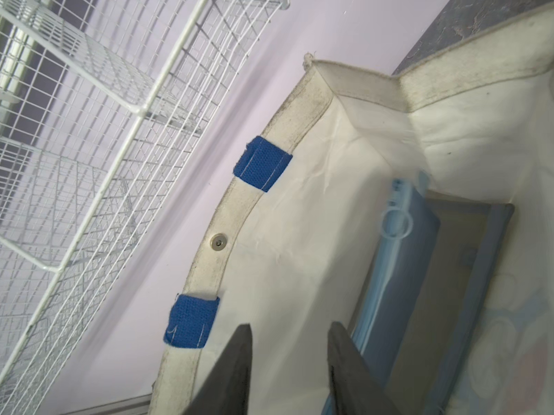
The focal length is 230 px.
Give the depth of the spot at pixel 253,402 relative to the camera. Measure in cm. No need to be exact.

~24cm

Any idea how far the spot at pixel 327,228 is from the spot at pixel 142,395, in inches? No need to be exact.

~26in

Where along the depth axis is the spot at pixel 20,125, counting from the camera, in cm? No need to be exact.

~21cm

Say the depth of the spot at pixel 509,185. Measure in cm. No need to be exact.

~18cm

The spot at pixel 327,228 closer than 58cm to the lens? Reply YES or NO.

YES

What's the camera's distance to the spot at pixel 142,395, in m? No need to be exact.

~0.60m

